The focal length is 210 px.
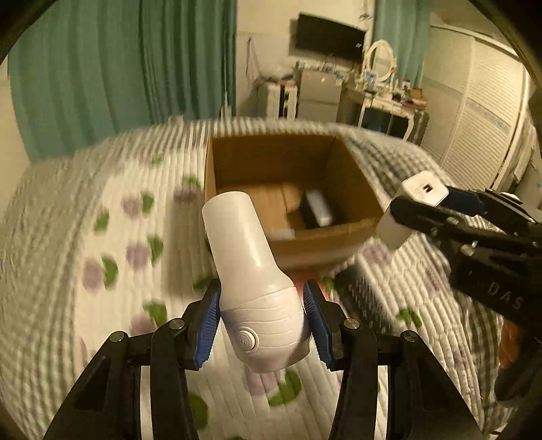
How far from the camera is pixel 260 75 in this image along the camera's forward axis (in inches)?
63.87

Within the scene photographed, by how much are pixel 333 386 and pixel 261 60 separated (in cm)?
224.7

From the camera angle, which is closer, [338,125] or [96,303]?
[96,303]

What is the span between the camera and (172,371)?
0.050m

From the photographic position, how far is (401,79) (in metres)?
1.505

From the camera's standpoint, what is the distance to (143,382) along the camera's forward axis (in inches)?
5.85

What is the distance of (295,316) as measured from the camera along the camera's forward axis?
0.092 metres

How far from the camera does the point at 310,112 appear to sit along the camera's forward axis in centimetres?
162.0

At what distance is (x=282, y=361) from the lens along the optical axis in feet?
0.282

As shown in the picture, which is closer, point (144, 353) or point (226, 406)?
point (144, 353)

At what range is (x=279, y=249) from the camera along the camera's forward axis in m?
0.214

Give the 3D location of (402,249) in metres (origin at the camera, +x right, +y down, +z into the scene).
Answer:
(0.232, 0.030, 0.290)

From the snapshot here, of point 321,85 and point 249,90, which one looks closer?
point 321,85

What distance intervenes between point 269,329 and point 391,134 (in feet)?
9.087

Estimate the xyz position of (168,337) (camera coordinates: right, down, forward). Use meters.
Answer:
(-0.035, 0.040, 0.065)

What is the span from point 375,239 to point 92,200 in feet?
1.625

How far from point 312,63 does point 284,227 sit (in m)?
2.096

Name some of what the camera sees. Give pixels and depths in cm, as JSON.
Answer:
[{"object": "open cardboard box", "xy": [349, 176], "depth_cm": 30.4}]
